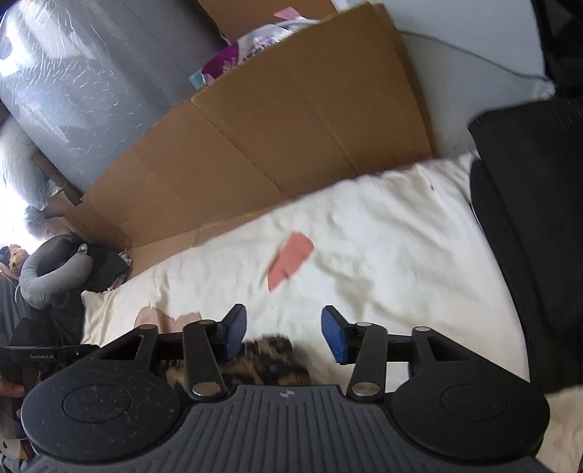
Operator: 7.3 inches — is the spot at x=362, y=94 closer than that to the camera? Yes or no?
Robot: no
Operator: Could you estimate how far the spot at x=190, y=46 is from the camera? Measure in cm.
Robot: 45.5 centimetres
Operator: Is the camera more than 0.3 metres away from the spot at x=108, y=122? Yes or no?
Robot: yes
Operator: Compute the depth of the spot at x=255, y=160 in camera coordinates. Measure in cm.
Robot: 37.1 centimetres
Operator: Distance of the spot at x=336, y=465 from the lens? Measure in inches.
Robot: 1.5 inches
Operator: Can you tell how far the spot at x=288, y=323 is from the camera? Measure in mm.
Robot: 265 millimetres
